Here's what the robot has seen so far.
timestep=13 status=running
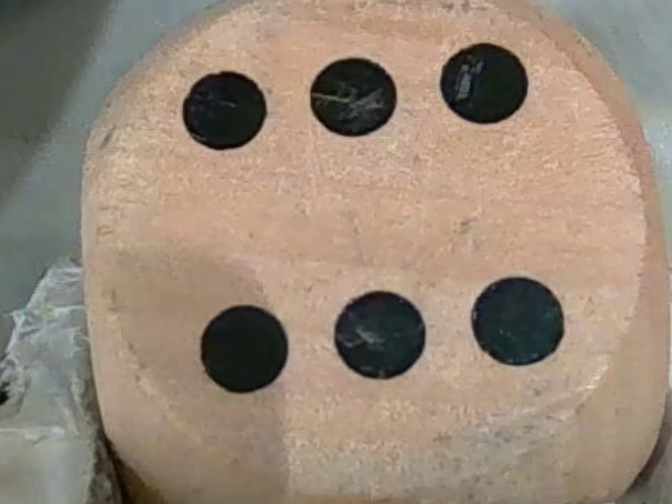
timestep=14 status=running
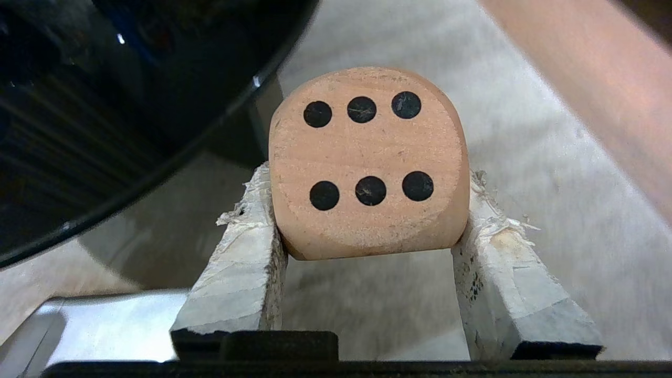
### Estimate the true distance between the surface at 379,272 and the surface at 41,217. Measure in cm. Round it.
53 cm

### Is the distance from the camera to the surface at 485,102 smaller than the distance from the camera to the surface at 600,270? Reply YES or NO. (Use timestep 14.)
NO

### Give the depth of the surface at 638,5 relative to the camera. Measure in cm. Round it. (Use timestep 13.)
68 cm

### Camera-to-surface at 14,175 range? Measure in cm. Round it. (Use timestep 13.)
67 cm

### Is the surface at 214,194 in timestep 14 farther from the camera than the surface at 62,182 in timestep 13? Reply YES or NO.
YES

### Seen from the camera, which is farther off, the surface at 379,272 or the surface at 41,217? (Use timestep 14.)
the surface at 379,272

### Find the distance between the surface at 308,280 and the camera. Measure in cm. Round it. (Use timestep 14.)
68 cm

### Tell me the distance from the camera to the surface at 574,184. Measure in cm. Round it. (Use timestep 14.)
70 cm

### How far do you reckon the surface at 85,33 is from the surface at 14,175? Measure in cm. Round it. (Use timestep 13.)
11 cm

